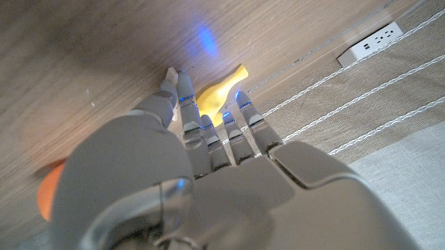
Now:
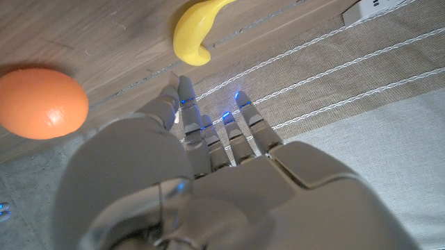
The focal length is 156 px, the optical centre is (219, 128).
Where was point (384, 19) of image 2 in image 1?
[379, 57]
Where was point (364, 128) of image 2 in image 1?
[396, 161]
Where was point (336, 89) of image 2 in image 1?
[351, 125]
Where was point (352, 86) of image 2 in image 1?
[367, 120]
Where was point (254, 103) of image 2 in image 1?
hidden
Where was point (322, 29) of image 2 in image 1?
[321, 73]
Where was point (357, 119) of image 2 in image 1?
[384, 153]
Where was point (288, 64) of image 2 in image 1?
[297, 108]
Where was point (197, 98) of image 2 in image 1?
hidden
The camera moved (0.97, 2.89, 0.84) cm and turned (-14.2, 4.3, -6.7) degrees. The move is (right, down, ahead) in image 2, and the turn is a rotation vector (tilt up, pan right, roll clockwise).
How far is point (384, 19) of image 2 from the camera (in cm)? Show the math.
Match in image 1: (379, 57)
Lens distortion: small, but non-square pixels can throw off triangulation
Depth by eye ≈ 47.2 cm
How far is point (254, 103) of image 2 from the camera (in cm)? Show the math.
Match in image 1: hidden, so can't triangulate
Depth by eye ≈ 56.0 cm
